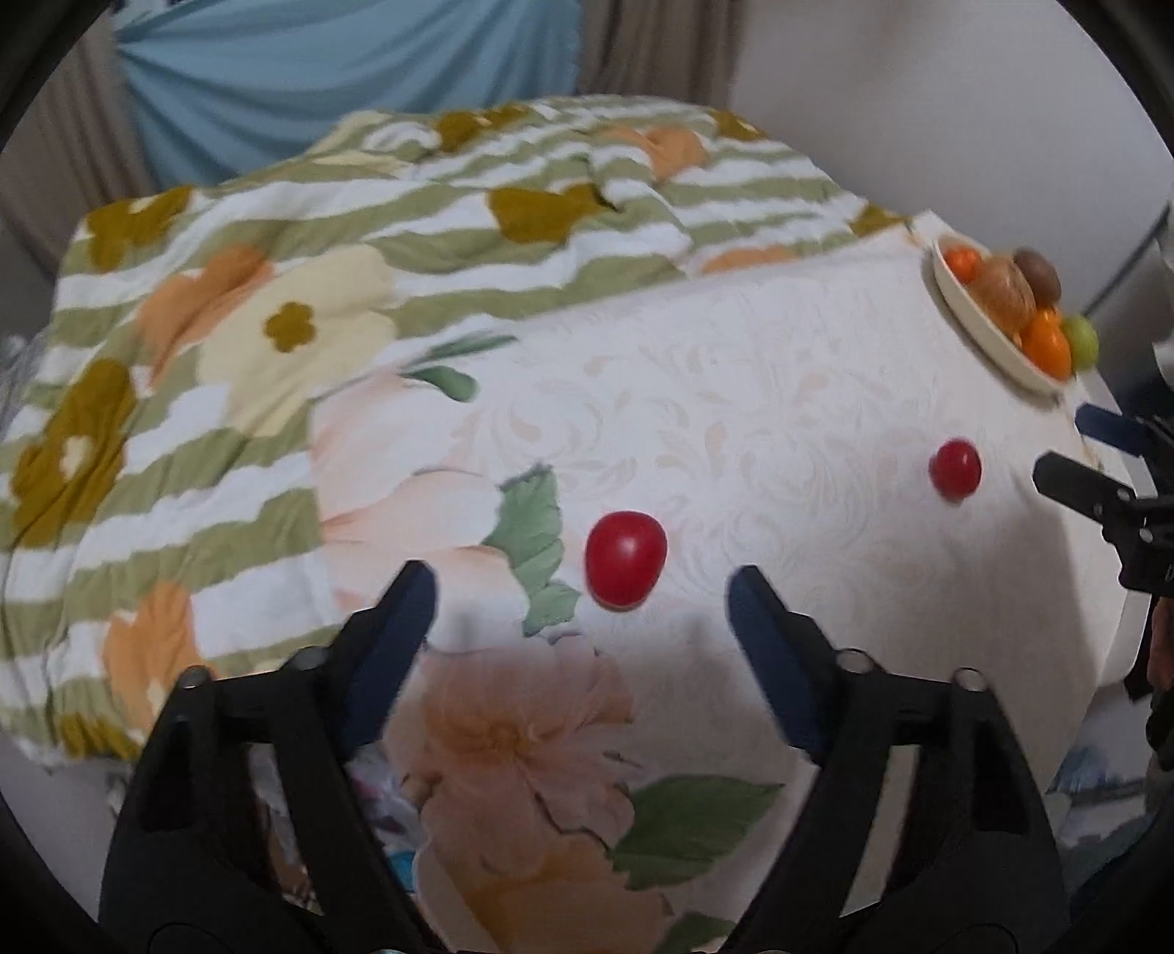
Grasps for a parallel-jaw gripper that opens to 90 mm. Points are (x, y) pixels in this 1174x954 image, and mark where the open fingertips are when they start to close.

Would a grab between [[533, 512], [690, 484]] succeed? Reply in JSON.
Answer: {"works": false, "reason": "misses"}

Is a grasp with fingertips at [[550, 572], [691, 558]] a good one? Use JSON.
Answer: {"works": true}

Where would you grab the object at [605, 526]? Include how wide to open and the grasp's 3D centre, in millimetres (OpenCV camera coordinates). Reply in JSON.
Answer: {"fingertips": [[560, 536], [680, 593]], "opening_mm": 52, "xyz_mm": [14, 44, 169]}

